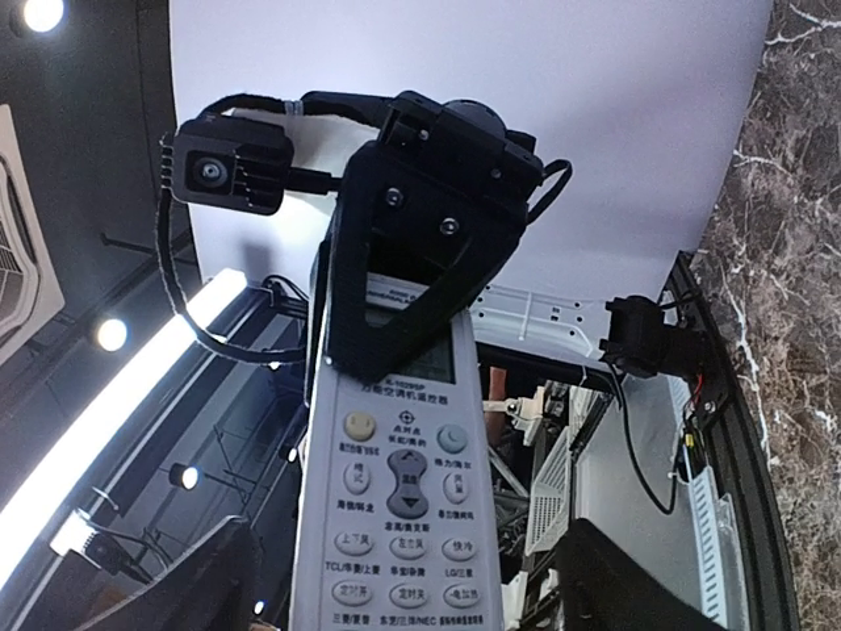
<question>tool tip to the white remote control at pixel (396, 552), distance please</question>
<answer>6 millimeters.</answer>
